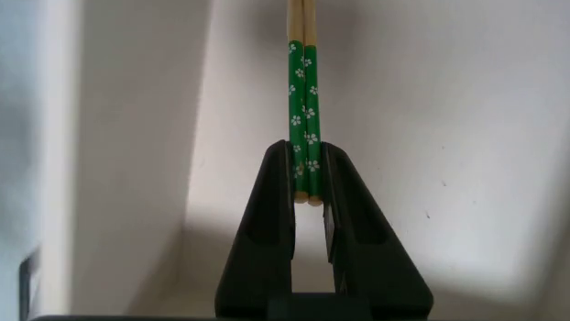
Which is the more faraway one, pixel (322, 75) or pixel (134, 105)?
pixel (322, 75)
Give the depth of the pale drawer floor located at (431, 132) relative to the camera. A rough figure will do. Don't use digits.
two hundred fifty-three millimetres
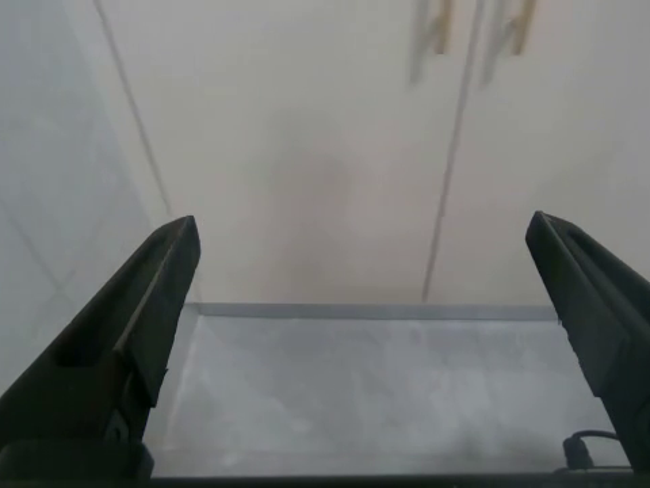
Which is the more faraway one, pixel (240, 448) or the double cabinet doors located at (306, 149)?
pixel (240, 448)
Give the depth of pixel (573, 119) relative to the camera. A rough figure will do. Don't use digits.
five hundred fifty-one millimetres
